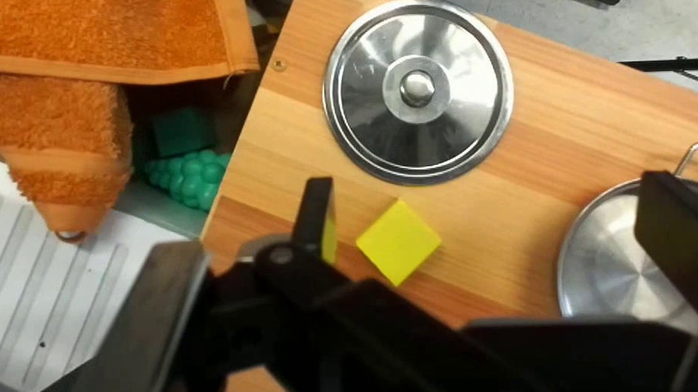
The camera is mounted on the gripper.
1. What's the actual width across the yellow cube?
3.4 centimeters
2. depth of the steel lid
31.0 centimeters
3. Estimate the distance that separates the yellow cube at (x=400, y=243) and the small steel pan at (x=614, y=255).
12.1 centimeters
